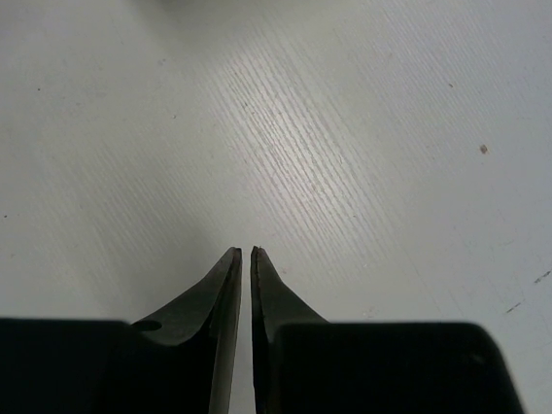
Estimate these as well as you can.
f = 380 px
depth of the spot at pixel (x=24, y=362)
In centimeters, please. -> approximately 3.1 centimeters
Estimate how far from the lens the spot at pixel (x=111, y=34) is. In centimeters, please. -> approximately 27.8 centimeters
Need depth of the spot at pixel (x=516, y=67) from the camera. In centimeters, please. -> approximately 30.1 centimeters
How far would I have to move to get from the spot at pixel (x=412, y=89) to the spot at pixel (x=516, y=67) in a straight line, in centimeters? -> approximately 8.4 centimeters
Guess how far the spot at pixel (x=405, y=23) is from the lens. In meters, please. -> approximately 0.294 meters
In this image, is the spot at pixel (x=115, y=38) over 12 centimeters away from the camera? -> yes
